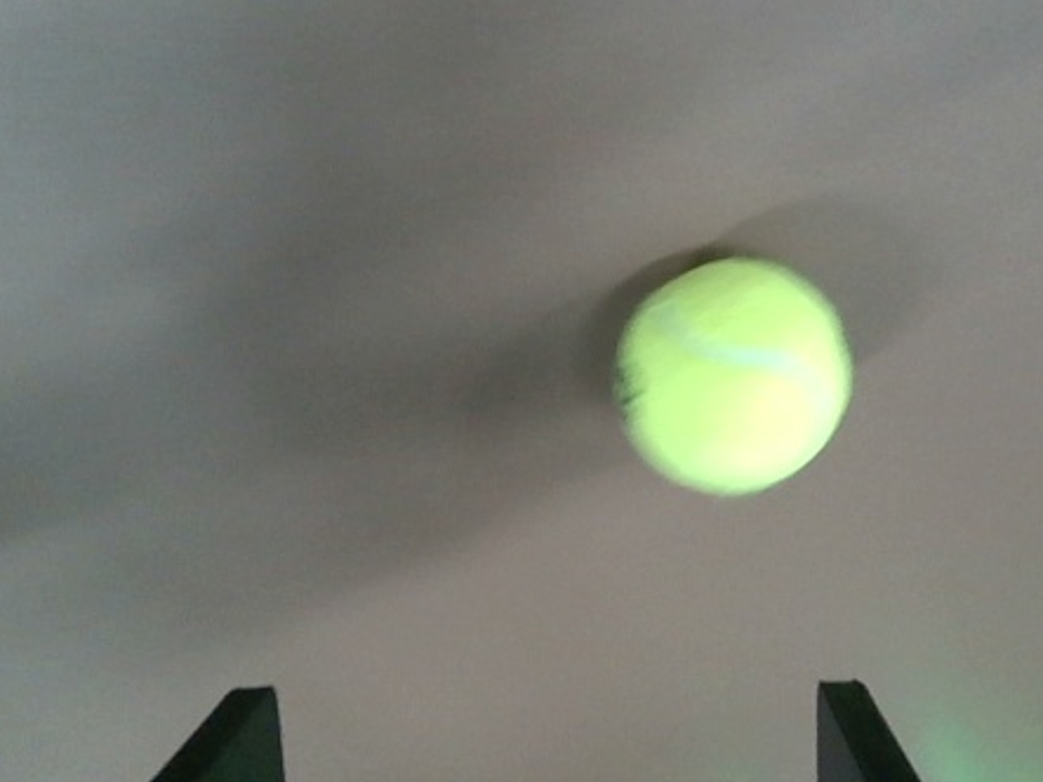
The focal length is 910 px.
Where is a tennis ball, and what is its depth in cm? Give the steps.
Pixel: (733, 359)
Endpoints: (627, 429), (840, 323)
Span in pixels = sqrt((840 - 627)**2 + (429 - 323)**2) = 238 px
Physical span ~ 7.0 cm
Depth = focal length * physical span / span in pixels = 910 * 7.0 / 238 = 26.8 cm
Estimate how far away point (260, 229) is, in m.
0.271
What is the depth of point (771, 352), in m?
0.252
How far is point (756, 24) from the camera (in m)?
0.248
